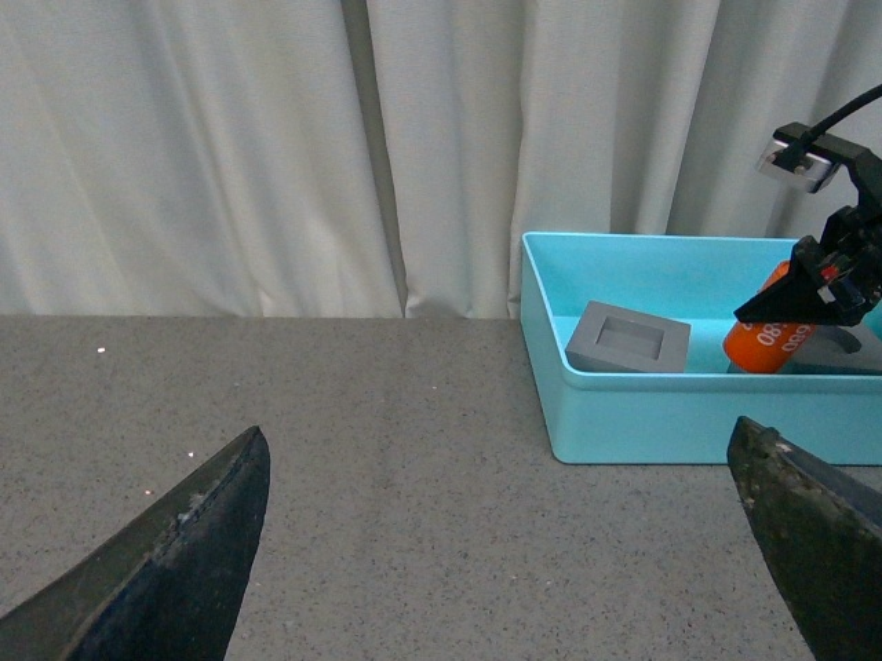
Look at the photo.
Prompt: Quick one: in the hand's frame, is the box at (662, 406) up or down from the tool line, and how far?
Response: It's 17.8 cm down.

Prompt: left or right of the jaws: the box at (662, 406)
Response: That's right.

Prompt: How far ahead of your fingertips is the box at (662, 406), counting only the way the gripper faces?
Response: About 24.4 cm, forward only.

